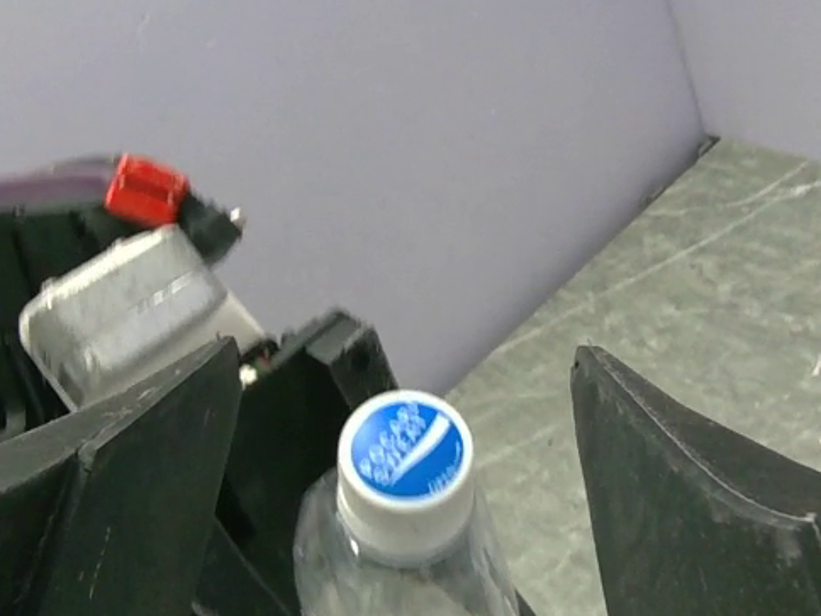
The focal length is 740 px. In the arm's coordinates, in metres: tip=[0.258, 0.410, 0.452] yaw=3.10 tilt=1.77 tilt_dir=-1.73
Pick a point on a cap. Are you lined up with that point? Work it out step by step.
Cap: pixel (404, 443)
Spot straight below the gripper: (448, 416)
Gap right in the picture ≈ -0.009 m
Gap up in the picture ≈ -0.005 m
Picture right, in the arm's axes = (cos(yaw), sin(yaw)) = (cos(3.10), sin(3.10)) = (-0.999, 0.042)
Picture up, in the arm's axes = (-sin(yaw), cos(yaw)) = (-0.042, -0.999)
Move = gap right × picture right + gap up × picture up = -0.009 × (-0.999, 0.042) + (-0.005) × (-0.042, -0.999) = (0.009, 0.005) m
Target = tip + move = (0.258, 0.410) + (0.009, 0.005) = (0.267, 0.415) m
Distance to move = √(0.009² + 0.005²) = 0.010 m
Lined up (within 0.02 m)? 0.010 < 0.02, so yes
